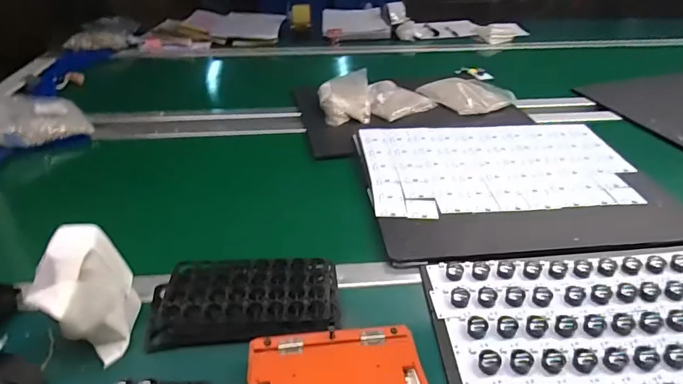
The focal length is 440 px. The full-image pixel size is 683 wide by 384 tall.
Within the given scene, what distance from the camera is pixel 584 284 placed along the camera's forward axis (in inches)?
22.00

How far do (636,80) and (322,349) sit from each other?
3.350 feet

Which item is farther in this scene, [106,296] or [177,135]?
[177,135]

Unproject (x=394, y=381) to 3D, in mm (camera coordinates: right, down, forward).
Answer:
(48, 173, 402)

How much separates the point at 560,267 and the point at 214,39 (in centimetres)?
124.1

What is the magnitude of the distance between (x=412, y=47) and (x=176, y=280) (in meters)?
1.187

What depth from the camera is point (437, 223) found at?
0.649 meters

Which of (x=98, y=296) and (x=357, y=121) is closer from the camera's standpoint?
(x=98, y=296)

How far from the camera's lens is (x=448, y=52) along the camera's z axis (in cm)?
145.1

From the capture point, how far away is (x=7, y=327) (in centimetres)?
52.5

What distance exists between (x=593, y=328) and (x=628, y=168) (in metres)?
0.400

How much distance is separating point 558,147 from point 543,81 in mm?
581

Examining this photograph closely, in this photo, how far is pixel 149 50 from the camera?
137.1 cm

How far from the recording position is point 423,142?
2.769ft

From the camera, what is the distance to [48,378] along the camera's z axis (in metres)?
0.452

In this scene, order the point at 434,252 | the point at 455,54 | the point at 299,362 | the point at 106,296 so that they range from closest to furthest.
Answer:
the point at 299,362 < the point at 106,296 < the point at 434,252 < the point at 455,54

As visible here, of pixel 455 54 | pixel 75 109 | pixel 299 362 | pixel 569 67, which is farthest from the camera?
pixel 455 54

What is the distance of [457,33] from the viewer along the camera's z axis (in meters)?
1.527

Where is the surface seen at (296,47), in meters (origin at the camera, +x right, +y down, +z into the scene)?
(-0.153, -0.486, 1.480)

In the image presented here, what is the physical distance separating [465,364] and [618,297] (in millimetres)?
226

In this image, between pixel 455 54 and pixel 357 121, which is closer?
pixel 357 121

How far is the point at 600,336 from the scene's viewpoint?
0.503 m

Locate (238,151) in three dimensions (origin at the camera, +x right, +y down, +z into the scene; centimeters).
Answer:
(-21.6, -8.5, 92.2)
